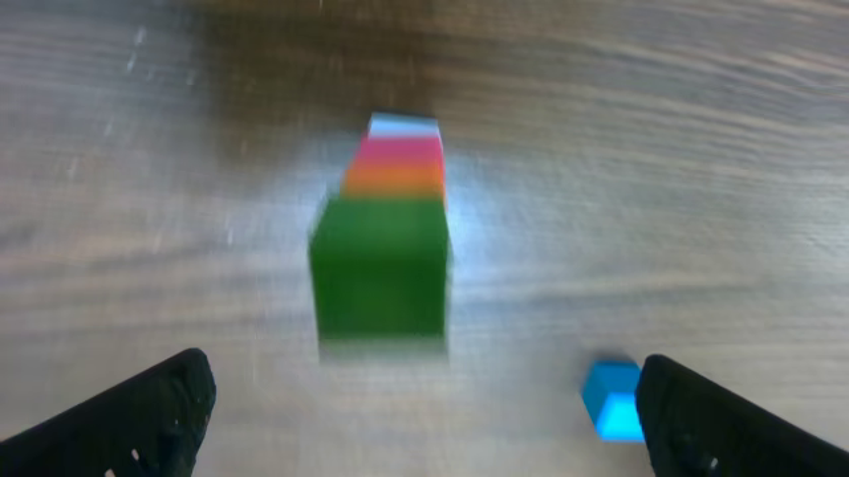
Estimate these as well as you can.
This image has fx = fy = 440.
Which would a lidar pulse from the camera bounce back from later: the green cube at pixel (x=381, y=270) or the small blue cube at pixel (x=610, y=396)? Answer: the small blue cube
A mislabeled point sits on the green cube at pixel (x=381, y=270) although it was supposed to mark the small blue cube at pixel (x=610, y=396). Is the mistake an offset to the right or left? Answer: left
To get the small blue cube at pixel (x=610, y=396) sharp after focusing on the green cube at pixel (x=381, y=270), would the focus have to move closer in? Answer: no
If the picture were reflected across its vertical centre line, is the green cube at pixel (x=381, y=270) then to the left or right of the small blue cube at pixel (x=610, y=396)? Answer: right
